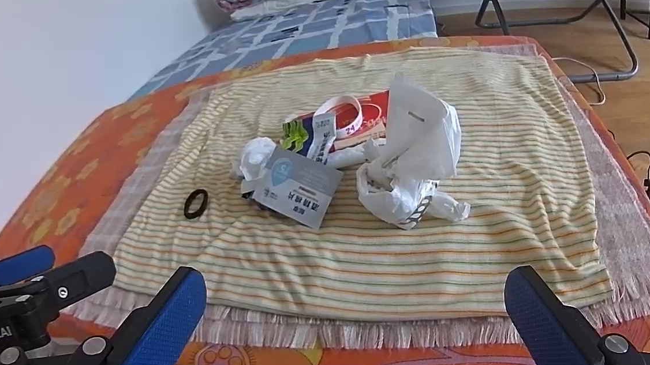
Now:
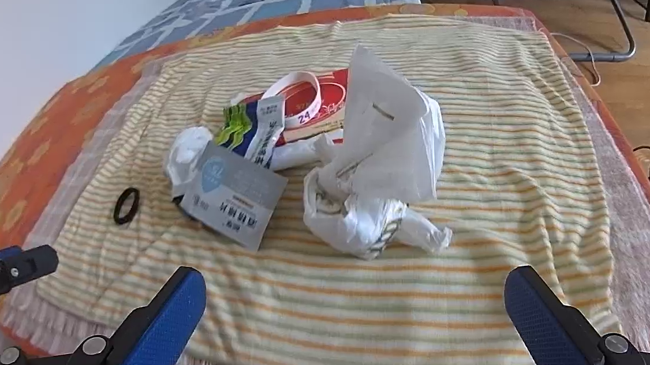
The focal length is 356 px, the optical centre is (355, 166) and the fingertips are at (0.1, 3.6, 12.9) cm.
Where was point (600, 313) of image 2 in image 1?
[589, 263]
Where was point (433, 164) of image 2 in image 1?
[454, 152]
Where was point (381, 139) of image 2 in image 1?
[415, 136]
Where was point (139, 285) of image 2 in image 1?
[213, 264]
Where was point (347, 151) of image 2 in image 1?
[389, 148]
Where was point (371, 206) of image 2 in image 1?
[409, 185]
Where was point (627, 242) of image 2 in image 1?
[611, 213]
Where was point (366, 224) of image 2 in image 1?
[406, 197]
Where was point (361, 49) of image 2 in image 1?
[398, 73]
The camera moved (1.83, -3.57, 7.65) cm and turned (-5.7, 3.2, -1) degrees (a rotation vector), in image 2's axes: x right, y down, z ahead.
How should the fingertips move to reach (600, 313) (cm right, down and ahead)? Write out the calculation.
Same point in image 1: (589, 263)
Lens distortion: too large to triangulate
Depth ≈ 16.4 cm
Right of the camera ≈ 14.7 cm
Down from the camera ≈ 8.9 cm
Offset = (right, down, depth) − fingertips = (14.7, 8.9, 16.4) − (0.1, 3.6, 12.9) = (14.6, 5.3, 3.5) cm
If I closed now, would that point be between the fingertips? no
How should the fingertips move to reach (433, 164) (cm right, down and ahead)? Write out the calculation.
Same point in image 1: (454, 152)
Lens distortion: small
With the camera's turn undone = (454, 152) rotated by (5.7, -3.2, 1) degrees = (434, 118)
Parallax in y = 118 − 164 = -46 px
Pixels from centre = 118 − 166 = -48 px
Depth = (focal length × move down − pixels from centre × move ahead) ÷ parallax = (356 × (-3.57) − (-48) × 7.65) ÷ (-46) = (-1270.92 − (-367.2)) ÷ (-46) = -903.72 ÷ (-46) = 19.6 cm
Right of the camera = (x − centre x) × depth ÷ focal length = (433 − 355) × 19.6 ÷ 356 = 4.3 cm
Down from the camera = (y − centre y) × depth ÷ focal length = (164 − 166) × 19.6 ÷ 356 = -0.1 cm
Offset = (right, down, depth) − fingertips = (4.3, -0.1, 19.6) − (0.1, 3.6, 12.9) = (4.2, -3.7, 6.7) cm
If I closed now, would that point be between the fingertips? no
